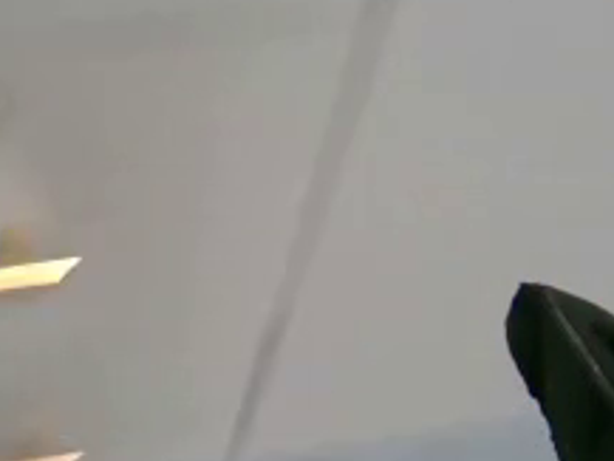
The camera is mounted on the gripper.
> At what distance from the camera does the spot at [423, 29] appear (mm)?
471
> What distance is the spot at [205, 52] from the camera at (mm)?
426
> In the actual world, the spot at [91, 456] is how far from the spot at [148, 77] (mm)?
416
> Work out how far the spot at [91, 456] is from the camera's viewpoint. [mm]
737
> How far are the spot at [7, 162] and the spot at [423, 29] from each other (mm)?
206
